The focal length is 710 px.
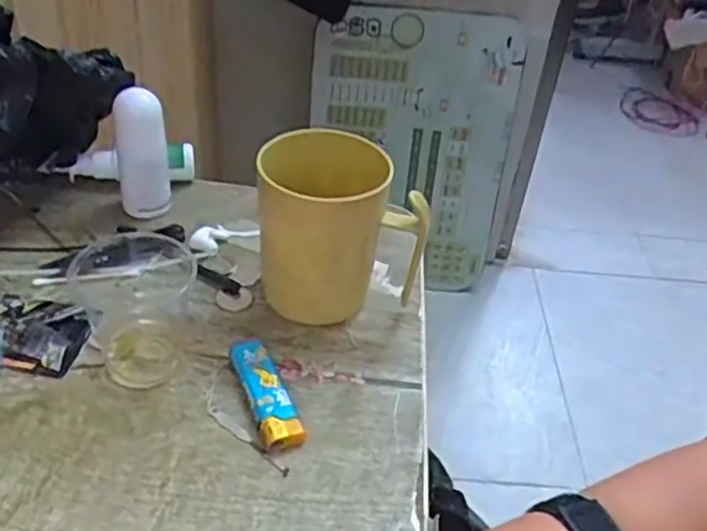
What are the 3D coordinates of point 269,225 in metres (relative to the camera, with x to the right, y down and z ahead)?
(-0.052, -0.025, 0.441)

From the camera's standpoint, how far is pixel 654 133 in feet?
8.144

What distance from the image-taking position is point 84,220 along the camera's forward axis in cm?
54.8

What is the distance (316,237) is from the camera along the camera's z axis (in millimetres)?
431

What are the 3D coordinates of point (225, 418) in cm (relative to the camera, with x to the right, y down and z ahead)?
(-7.5, 8.9, 41.5)

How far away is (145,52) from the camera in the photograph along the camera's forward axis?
815 mm

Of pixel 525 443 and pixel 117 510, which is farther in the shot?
pixel 525 443

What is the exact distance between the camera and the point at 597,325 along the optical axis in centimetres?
159.2

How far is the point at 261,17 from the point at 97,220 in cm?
80.4

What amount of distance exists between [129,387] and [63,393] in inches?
1.46

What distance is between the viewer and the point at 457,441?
124.6 centimetres

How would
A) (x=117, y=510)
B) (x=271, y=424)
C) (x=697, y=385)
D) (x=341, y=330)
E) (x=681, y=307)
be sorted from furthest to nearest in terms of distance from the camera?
(x=681, y=307), (x=697, y=385), (x=341, y=330), (x=271, y=424), (x=117, y=510)

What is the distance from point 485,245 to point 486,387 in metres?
0.359

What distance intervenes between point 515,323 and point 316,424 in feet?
3.831

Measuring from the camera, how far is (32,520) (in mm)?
355

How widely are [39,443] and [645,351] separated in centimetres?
137.5

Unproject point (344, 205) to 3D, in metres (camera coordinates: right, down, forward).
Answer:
(-0.005, -0.035, 0.418)

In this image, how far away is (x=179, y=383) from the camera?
0.431m

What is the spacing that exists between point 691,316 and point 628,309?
144mm

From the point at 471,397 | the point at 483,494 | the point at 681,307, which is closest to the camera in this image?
the point at 483,494

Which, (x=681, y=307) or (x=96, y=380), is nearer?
(x=96, y=380)

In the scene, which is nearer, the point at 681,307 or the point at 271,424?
the point at 271,424

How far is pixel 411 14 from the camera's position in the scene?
133.0cm
